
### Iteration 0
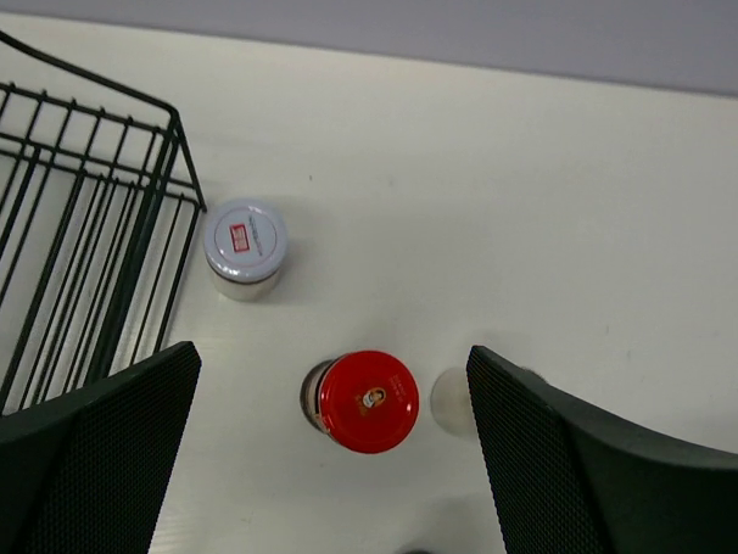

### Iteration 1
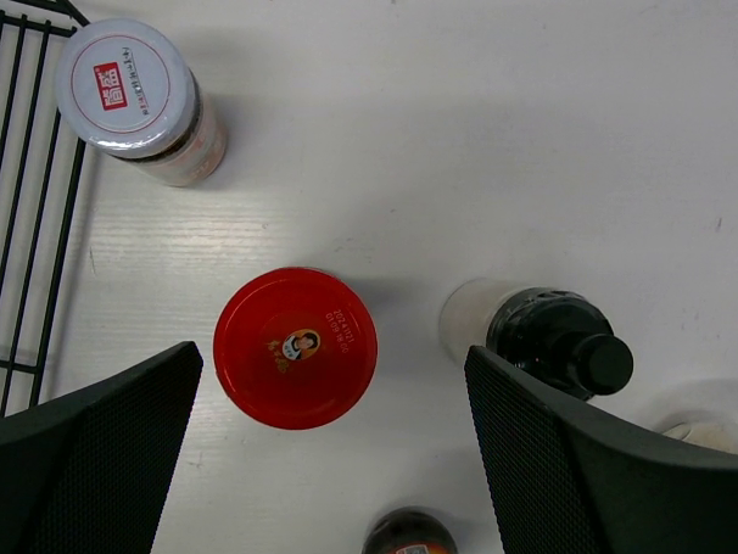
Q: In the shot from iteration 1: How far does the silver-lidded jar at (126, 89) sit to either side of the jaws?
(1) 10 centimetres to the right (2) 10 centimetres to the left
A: (2)
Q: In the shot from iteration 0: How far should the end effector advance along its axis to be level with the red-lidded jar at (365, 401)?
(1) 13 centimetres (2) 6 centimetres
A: (2)
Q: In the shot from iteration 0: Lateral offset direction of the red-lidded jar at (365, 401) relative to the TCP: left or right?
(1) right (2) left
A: (1)
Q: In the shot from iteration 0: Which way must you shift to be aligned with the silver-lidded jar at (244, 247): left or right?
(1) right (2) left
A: (2)
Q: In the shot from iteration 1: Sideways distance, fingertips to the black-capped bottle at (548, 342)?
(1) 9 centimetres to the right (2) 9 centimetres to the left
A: (1)
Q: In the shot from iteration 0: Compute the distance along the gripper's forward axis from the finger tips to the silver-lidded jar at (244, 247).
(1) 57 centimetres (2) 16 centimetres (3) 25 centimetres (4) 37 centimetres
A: (2)
